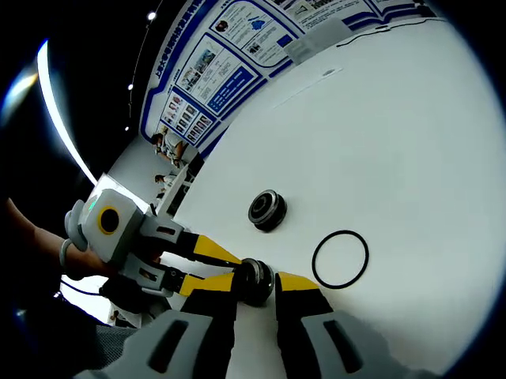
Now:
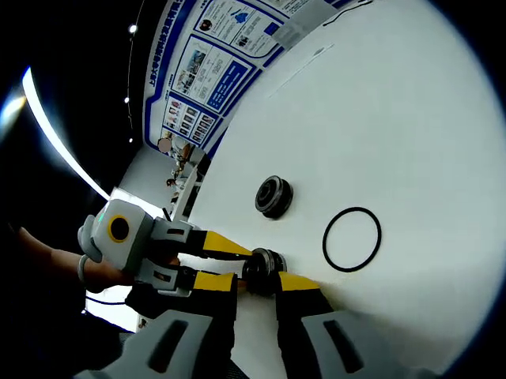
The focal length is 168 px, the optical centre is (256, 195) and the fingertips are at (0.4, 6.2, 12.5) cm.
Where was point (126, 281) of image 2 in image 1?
[108, 273]
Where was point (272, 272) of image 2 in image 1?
[261, 281]
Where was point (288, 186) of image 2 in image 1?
[282, 202]
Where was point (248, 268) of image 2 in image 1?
[237, 277]
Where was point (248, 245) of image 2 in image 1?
[237, 254]
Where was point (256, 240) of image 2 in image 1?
[246, 250]
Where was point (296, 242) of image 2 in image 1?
[285, 257]
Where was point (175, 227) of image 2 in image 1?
[166, 226]
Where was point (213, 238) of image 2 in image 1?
[204, 242]
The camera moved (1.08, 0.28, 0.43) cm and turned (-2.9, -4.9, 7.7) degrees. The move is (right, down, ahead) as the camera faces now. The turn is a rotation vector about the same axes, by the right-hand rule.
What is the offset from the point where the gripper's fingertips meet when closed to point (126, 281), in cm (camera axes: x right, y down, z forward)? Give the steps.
Same point in image 1: (108, 273)
Lens distortion: too large to triangulate
Estimated depth ≈ 13.9 cm
Right of the camera ≈ -15.9 cm
Down from the camera ≈ 10.6 cm
From the fingertips = (right, down, depth) − fingertips = (-15.9, 10.6, 13.9) − (0.4, 6.2, 12.5) = (-16.3, 4.4, 1.4) cm
Between the fingers? no
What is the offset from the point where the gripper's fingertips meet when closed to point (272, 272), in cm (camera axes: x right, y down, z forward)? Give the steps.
Same point in image 1: (261, 281)
Lens distortion: small
With the camera's turn undone = (261, 281) rotated by (2.9, 4.9, -7.7) degrees = (286, 269)
Parallax in x = 286 − 272 = 14 px
Pixels from centre = 286 − 256 = 30 px
Depth = (focal length × move right − pixels from centre × move ahead) / parallax = (168 × 1.08 − 30 × 0.43) / 14 = (181.44 − 12.9) / 14 = 168.54 / 14 = 12.0 cm
Right of the camera ≈ 1.3 cm
Down from the camera ≈ 6.0 cm
From the fingertips = (right, down, depth) − fingertips = (1.3, 6.0, 12.0) − (0.4, 6.2, 12.5) = (0.9, -0.2, -0.5) cm
Between the fingers? yes
